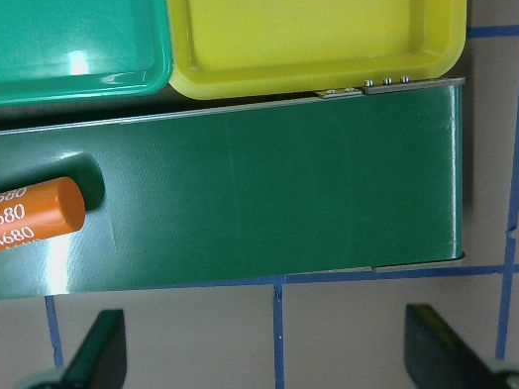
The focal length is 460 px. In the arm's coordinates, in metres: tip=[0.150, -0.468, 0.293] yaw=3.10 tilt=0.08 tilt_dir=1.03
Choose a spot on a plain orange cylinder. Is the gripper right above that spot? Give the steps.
Plain orange cylinder: pixel (46, 210)
Spot straight below the gripper: (253, 175)
Gap right in the picture ≈ -0.166 m
Gap up in the picture ≈ -0.021 m
Picture right, in the arm's axes = (cos(yaw), sin(yaw)) = (cos(3.10), sin(3.10)) = (-0.999, 0.042)
Picture up, in the arm's axes = (-sin(yaw), cos(yaw)) = (-0.042, -0.999)
Move = gap right × picture right + gap up × picture up = -0.166 × (-0.999, 0.042) + (-0.021) × (-0.042, -0.999) = (0.167, 0.014) m
Goal = tip + move = (0.150, -0.468) + (0.167, 0.014) = (0.317, -0.454) m
Length of the move = √(0.167² + 0.014²) = 0.168 m
Lined up (within 0.02 m)? 0.168 ≥ 0.02, so no
